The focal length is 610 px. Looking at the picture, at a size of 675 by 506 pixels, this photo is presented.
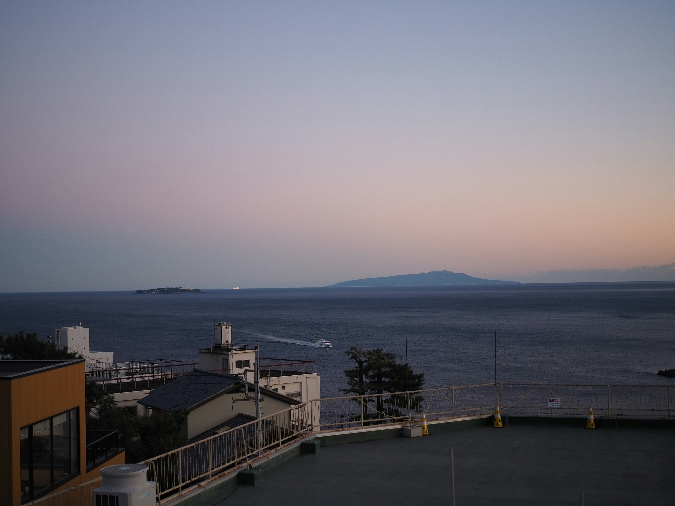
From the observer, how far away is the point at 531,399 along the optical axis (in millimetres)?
58510

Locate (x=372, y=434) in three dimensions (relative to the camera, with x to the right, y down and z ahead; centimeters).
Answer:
(82, 423, 1419)

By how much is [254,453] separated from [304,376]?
95.6ft

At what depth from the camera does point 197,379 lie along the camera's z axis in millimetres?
29609

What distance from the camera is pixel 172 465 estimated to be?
1592cm

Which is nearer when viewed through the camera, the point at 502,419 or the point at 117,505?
the point at 117,505

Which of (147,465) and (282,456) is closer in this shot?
(147,465)

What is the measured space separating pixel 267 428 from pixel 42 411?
808 cm

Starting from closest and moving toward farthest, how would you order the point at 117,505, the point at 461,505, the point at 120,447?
1. the point at 117,505
2. the point at 461,505
3. the point at 120,447

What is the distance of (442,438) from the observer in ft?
46.9

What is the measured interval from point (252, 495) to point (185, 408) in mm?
15597

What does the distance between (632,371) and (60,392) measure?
76.8 m

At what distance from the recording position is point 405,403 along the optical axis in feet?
141

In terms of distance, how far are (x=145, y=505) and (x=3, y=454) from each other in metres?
3.30

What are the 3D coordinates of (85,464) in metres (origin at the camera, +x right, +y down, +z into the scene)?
(-5.12, 4.31, 12.39)

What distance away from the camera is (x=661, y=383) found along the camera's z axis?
68.4 metres

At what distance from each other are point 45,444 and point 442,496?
7.04m

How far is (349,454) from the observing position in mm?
12963

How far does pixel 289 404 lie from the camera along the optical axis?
29602mm

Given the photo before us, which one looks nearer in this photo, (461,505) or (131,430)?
(461,505)

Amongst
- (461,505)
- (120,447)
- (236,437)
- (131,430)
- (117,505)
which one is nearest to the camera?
(117,505)

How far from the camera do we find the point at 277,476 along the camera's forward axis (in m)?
11.4

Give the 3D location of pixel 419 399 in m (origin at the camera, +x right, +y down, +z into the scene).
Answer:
(5.76, 10.30, 42.62)
